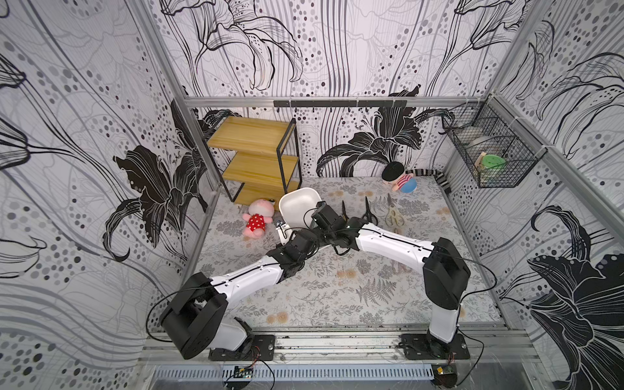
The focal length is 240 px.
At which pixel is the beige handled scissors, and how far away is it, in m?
(392, 218), 1.067 m
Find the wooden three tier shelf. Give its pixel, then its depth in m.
(253, 160), 1.068 m
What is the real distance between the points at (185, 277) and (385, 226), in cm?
85.8
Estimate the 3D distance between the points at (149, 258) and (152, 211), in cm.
15.9
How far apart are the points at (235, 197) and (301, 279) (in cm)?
52.7
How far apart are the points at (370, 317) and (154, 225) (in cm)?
80.0
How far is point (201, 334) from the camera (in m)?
0.428
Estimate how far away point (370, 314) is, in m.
0.819
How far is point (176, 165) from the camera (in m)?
0.930
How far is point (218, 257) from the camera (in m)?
0.961
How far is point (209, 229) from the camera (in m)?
1.050
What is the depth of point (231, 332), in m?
0.577
